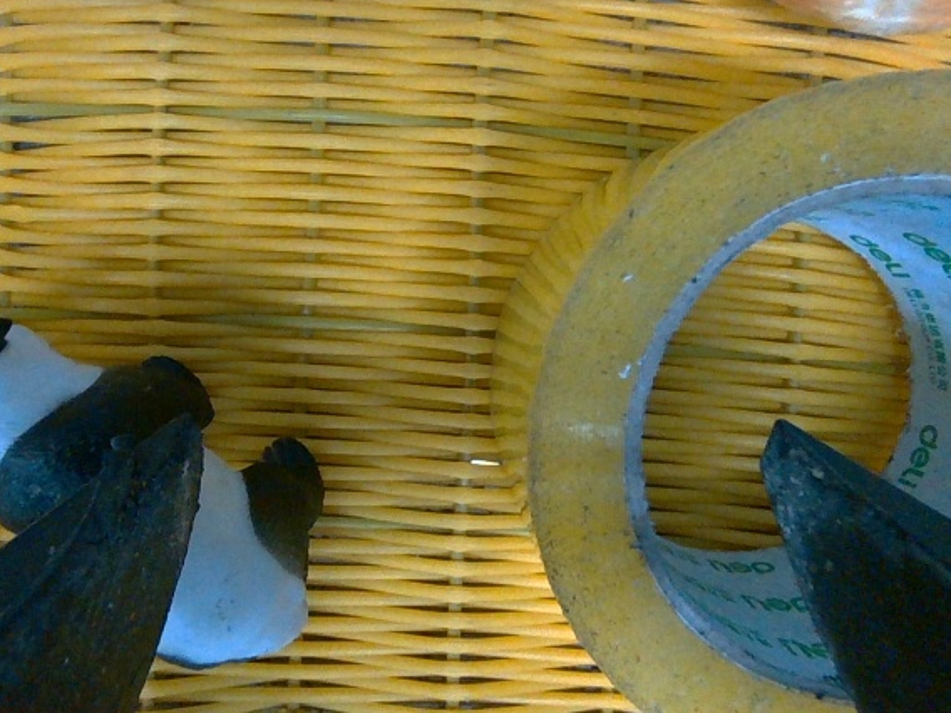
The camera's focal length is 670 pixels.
From the current fingertip position, the yellow basket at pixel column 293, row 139 is reached by moving 36 mm left, 29 mm up and 63 mm forward.
